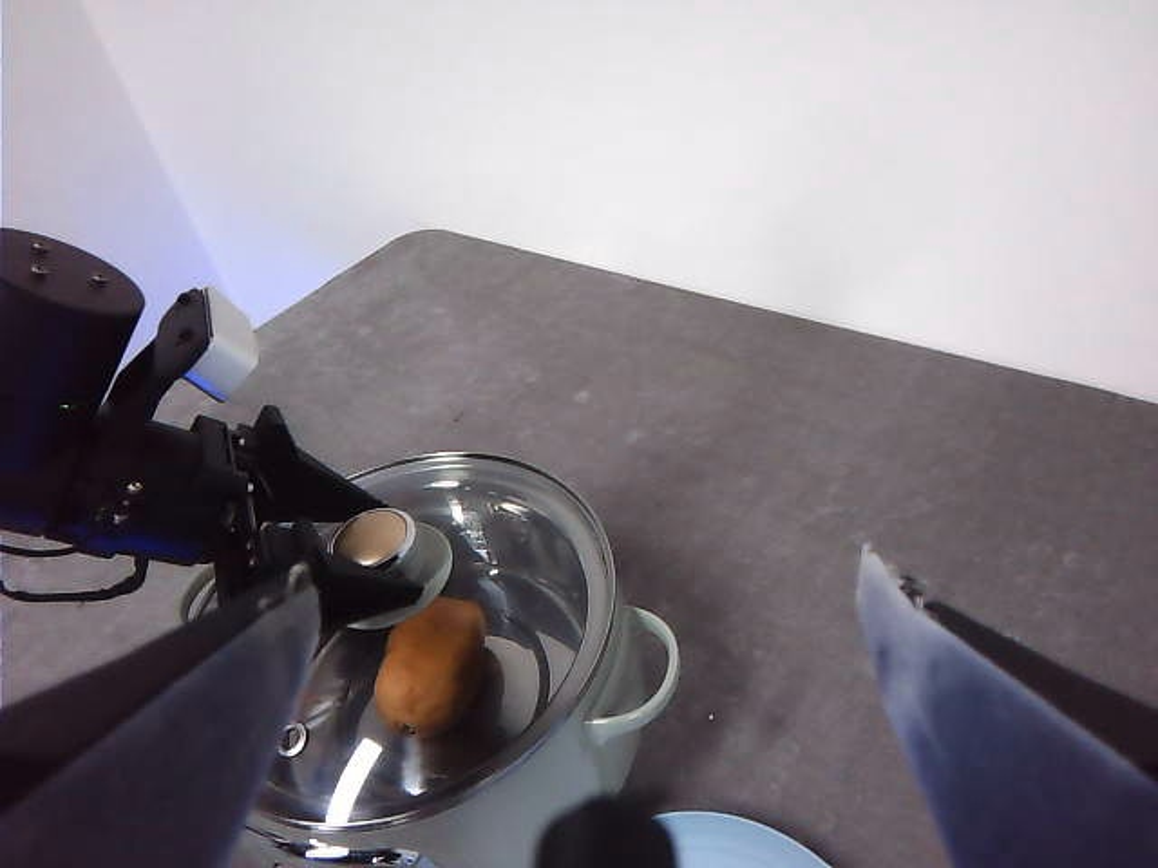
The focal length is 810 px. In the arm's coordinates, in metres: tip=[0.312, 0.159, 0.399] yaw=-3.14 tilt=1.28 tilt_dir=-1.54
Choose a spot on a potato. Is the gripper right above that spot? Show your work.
Potato: at (431, 664)
Going straight down, the gripper lands: below the image
Offset right in the image ≈ -0.115 m
Offset up in the image ≈ 0.194 m
Image right, in the arm's axes = (cos(yaw), sin(yaw)) = (cos(-3.14), sin(-3.14)) = (-1.000, -0.002)
Image up, in the arm's axes = (-sin(yaw), cos(yaw)) = (0.002, -1.000)
Move = offset right · image right + offset up · image up = -0.115 · (-1.000, -0.002) + 0.194 · (0.002, -1.000) = (0.115, -0.194) m
Goal = tip + move = (0.312, 0.159) + (0.115, -0.194) = (0.427, -0.035) m
Length of the move = √(0.115² + (-0.194)²) = 0.226 m
Lined up (within 0.02 m)? 0.226 ≥ 0.02, so no
